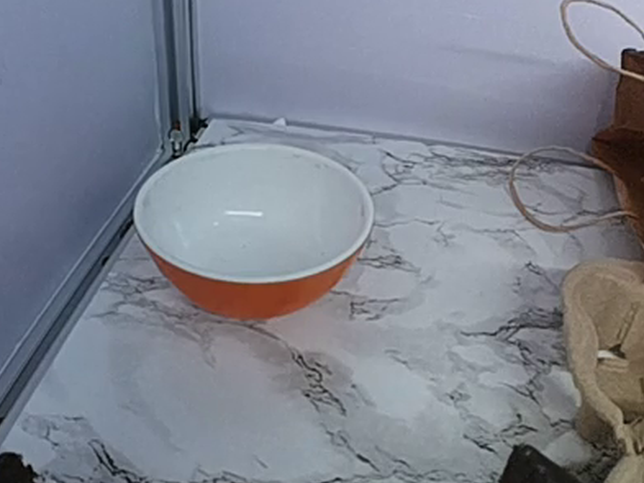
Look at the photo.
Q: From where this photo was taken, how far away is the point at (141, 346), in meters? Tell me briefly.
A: About 0.264 meters.
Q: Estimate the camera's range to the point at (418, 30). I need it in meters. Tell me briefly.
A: Close to 0.433 meters.
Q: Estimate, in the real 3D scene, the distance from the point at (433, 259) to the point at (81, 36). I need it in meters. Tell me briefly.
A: Best guess: 0.270 meters.
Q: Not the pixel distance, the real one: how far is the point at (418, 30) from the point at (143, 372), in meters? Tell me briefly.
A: The distance is about 0.343 meters.
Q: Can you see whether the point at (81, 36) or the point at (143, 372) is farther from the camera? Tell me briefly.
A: The point at (81, 36) is further away.
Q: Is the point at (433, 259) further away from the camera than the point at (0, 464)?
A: Yep
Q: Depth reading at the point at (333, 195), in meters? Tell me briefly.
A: About 0.298 meters from the camera.
